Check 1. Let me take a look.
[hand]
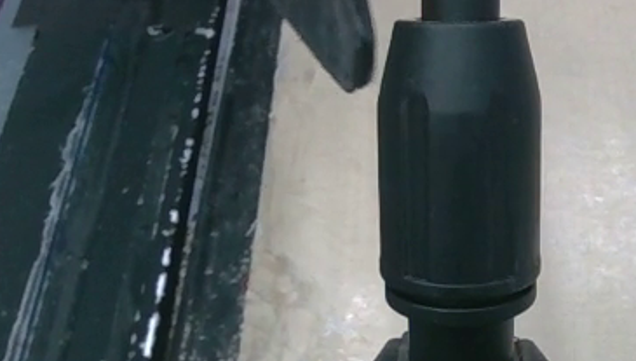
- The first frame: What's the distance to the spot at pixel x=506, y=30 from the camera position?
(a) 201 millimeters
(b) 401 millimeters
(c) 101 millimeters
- (c)
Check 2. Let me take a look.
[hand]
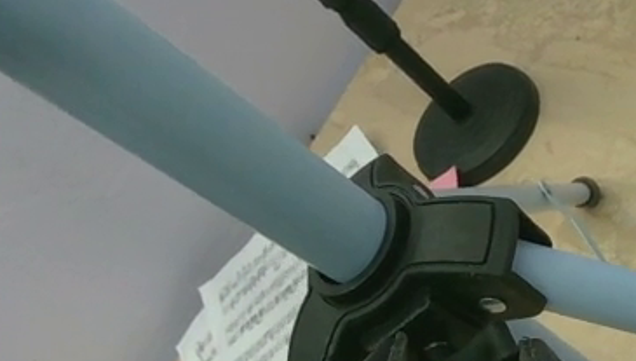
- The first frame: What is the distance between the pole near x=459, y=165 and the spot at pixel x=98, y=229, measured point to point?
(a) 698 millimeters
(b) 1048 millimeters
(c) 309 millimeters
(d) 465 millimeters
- (c)
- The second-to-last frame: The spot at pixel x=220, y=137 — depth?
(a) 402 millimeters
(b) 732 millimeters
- (a)
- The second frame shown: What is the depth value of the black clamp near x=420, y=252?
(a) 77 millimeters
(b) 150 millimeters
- (b)
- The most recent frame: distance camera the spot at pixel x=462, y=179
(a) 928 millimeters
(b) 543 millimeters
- (b)
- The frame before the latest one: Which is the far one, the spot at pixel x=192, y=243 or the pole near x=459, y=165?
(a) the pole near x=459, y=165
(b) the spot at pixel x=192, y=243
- (b)
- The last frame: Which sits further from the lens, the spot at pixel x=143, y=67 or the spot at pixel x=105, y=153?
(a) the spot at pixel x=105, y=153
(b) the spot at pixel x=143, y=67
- (a)
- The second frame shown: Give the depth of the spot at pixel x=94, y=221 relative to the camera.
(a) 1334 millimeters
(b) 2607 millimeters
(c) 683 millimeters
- (c)
